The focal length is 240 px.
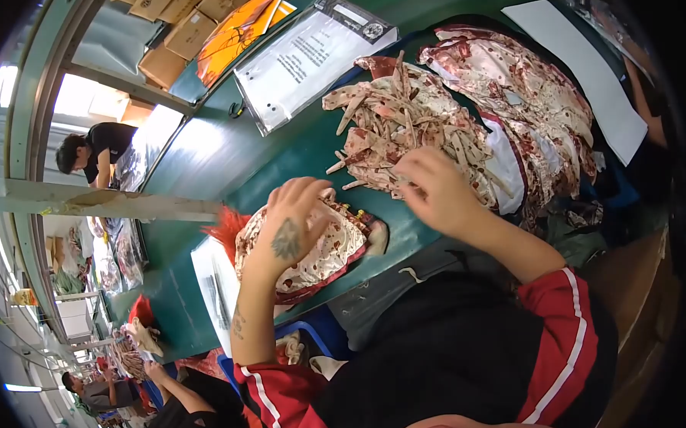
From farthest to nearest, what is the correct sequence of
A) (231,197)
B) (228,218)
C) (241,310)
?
(231,197), (228,218), (241,310)

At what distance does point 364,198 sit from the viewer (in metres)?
0.460

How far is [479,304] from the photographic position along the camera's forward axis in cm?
35.1

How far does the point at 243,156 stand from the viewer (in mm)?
563

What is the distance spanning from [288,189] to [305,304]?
284mm

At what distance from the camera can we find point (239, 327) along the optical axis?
1.019ft

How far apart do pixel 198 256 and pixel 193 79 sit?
687mm

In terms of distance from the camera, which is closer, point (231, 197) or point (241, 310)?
point (241, 310)

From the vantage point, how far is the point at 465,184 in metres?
0.276

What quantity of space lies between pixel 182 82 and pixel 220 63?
10.06 inches

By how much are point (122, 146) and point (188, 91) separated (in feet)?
2.344

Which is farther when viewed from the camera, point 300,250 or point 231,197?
point 231,197

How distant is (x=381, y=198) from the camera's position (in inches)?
17.98

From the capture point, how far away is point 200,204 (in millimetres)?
472

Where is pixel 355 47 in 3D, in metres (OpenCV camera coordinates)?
(0.035, -0.392, 0.453)

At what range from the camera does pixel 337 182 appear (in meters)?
0.478

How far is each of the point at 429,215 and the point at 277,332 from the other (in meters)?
0.549

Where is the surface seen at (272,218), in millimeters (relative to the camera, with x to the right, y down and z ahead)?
(-98, 7, 316)

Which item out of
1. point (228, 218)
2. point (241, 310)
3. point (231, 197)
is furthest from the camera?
point (231, 197)

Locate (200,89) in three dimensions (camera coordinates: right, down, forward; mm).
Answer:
(-502, -458, 647)

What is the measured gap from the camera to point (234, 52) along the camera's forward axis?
605 mm

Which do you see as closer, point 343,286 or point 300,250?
point 300,250

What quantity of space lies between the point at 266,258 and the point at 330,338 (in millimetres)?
398
